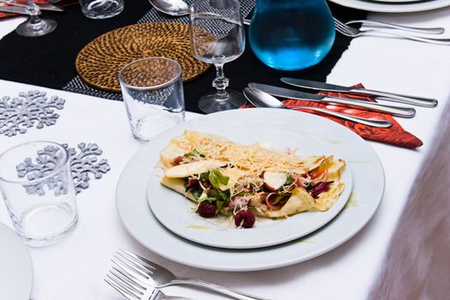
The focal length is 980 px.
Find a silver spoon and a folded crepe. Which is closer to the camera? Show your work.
Silver spoon: at (276, 103), depth ≈ 126.1 cm
Folded crepe: at (249, 177), depth ≈ 106.3 cm
Comparison: 106.3 < 126.1
Closer: folded crepe
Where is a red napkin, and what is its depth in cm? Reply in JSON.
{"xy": [361, 129], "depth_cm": 121.2}
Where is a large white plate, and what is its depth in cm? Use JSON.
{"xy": [267, 255], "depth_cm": 99.5}
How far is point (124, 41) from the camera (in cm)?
149.0
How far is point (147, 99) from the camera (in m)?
1.238
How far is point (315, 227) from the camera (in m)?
1.003
